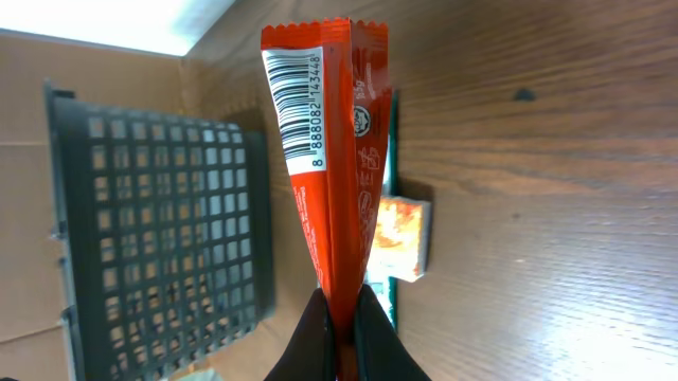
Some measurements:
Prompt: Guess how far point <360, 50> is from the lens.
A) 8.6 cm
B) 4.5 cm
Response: A

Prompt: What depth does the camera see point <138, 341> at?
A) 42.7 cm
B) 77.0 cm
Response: A

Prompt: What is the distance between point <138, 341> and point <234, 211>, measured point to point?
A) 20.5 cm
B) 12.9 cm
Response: A

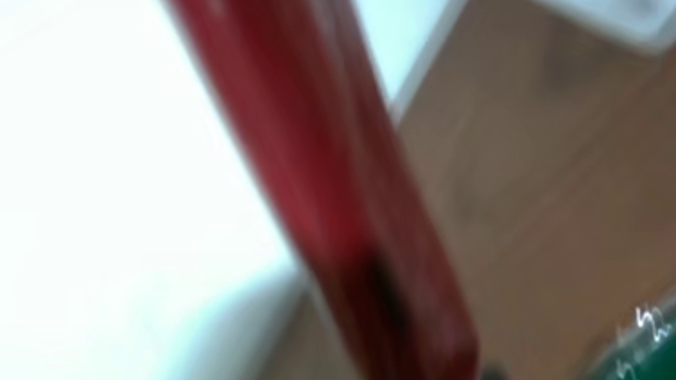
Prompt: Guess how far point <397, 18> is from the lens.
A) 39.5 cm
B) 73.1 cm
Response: A

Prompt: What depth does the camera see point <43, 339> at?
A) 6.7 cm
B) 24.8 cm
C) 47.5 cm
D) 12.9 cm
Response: C

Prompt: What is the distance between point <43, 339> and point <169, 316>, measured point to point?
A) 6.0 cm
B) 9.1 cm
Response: B

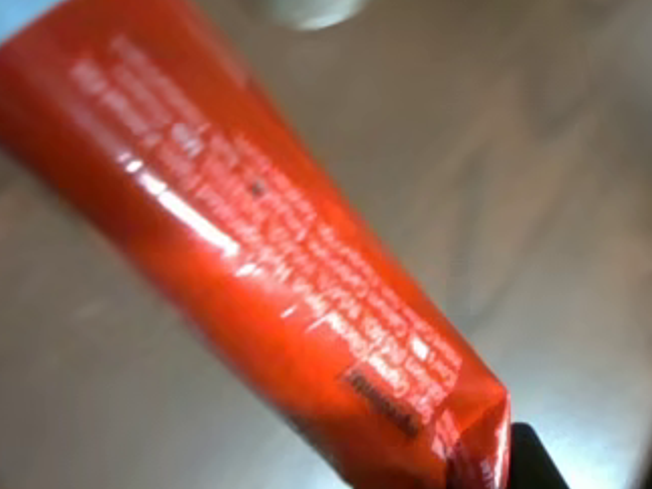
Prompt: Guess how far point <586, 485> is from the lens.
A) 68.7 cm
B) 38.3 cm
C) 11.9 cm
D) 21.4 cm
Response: B

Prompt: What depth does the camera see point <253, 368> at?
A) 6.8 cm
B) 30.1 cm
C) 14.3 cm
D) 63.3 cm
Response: A

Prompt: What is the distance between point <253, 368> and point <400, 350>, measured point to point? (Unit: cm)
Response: 1.6 cm

